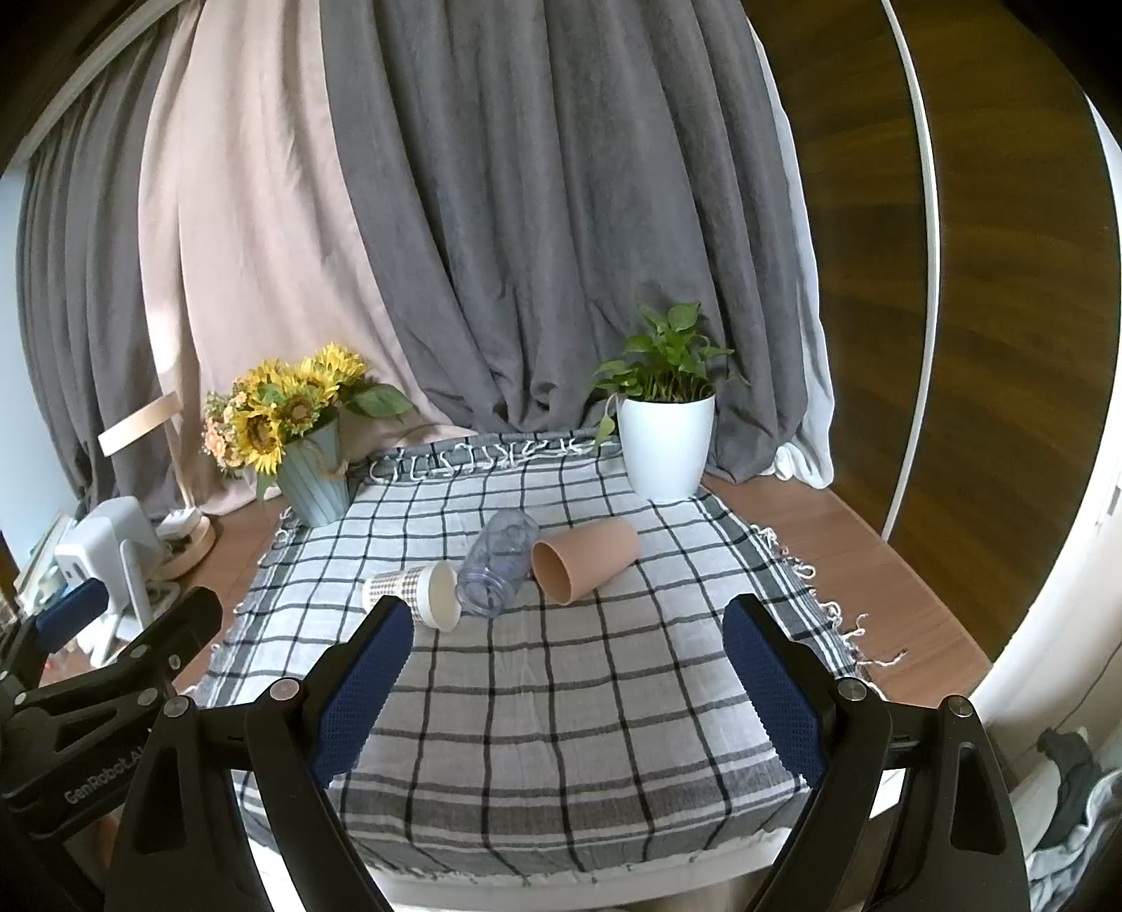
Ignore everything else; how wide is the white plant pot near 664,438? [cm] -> Just about 12.3 cm.
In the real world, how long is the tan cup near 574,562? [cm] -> I'd put the tan cup near 574,562 at 12.2 cm.
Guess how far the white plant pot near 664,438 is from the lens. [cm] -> About 56.2 cm from the camera.
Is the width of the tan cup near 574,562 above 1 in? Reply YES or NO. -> YES
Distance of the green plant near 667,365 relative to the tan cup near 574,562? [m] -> Around 0.292 m.
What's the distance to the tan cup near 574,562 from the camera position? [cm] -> The tan cup near 574,562 sits about 42.8 cm away.
